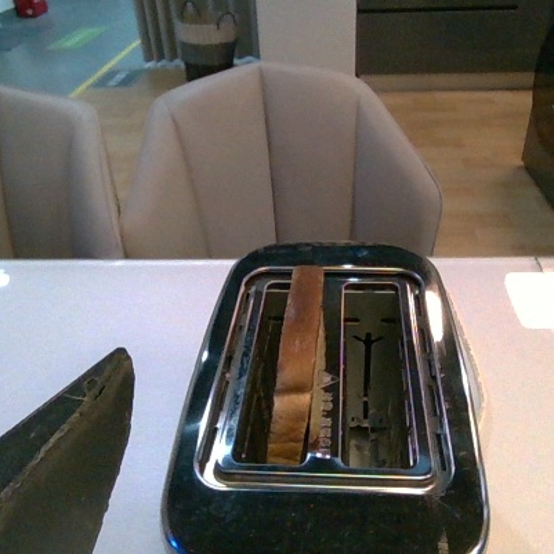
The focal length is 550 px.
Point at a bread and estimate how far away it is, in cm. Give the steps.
Location: (297, 358)
Opposite edges: (277, 362), (316, 367)
Span in the image = sqrt((316 - 277)**2 + (367 - 362)**2) = 39 px
Physical span ~ 2.0 cm
Distance = focal length * physical span / span in the image = 550 * 2.0 / 39 = 28.2 cm
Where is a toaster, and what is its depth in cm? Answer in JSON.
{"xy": [328, 423], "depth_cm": 27.3}
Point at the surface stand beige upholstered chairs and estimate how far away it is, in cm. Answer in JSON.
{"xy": [274, 159], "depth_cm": 90.4}
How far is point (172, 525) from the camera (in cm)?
23.3
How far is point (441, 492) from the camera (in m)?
0.240
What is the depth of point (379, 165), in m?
0.876
